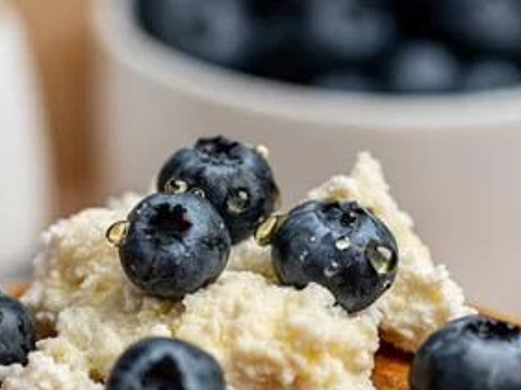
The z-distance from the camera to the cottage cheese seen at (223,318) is 24.8 centimetres.
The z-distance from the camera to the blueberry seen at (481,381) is 23.7 centimetres.
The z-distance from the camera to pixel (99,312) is 25.6 centimetres.
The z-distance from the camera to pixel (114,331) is 25.2 centimetres.
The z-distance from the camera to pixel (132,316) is 25.4 centimetres.
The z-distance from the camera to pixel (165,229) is 24.7 centimetres.
